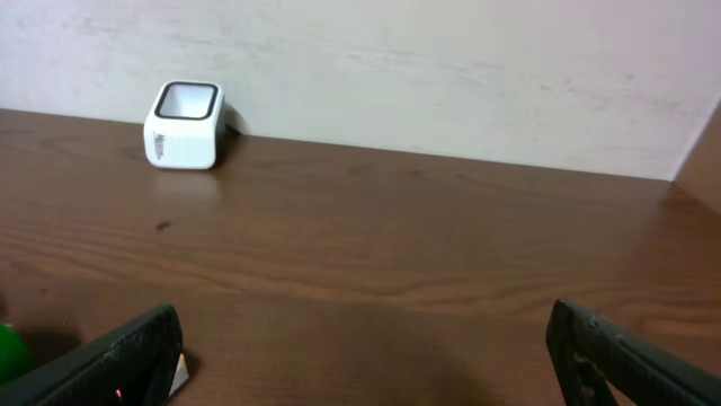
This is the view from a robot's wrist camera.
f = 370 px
Input: The plain off-white wall at (451, 68) is how far from the camera (m)? Reply in plain English.
Output: 0.541 m or so.
Input: Based on this photo, what's the distance between the spot at (294, 329) and the plain off-white wall at (451, 68) (m)? Reply in plain English.
Output: Best guess: 0.435 m.
Input: Let me know the depth of the spot at (109, 72). Answer in m. Reply in plain English.
Output: 0.563 m from the camera.
